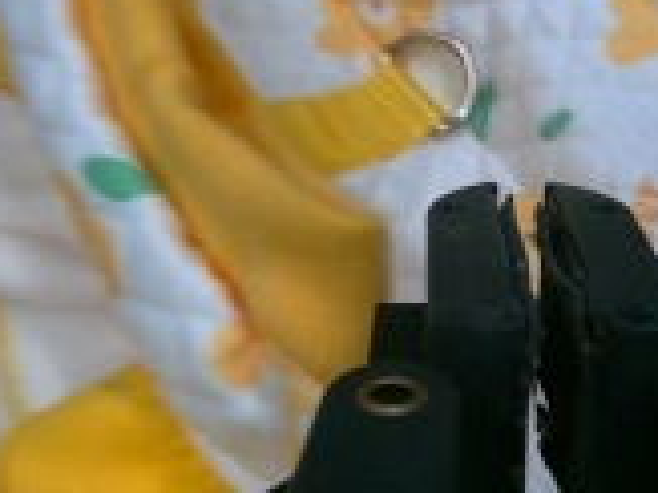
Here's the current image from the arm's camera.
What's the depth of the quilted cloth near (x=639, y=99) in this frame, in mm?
166 mm from the camera.
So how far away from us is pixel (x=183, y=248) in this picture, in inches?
It's roughly 4 in from the lens.
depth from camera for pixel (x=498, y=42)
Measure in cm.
That's 18 cm.
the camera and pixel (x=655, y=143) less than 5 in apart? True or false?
false
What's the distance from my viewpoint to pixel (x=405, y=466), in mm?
Somewhere near 63 mm.
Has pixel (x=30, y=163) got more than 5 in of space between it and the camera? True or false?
true
